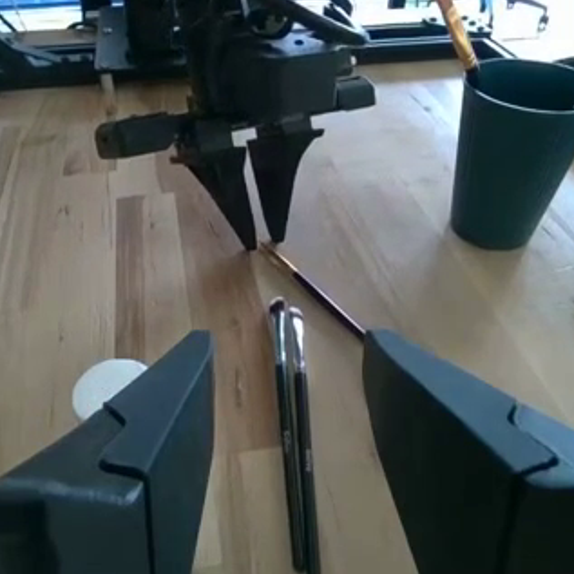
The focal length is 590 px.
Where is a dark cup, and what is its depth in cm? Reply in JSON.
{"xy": [524, 133], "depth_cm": 33.1}
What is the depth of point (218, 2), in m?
0.316
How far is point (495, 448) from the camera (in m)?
0.062
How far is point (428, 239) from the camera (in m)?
0.405
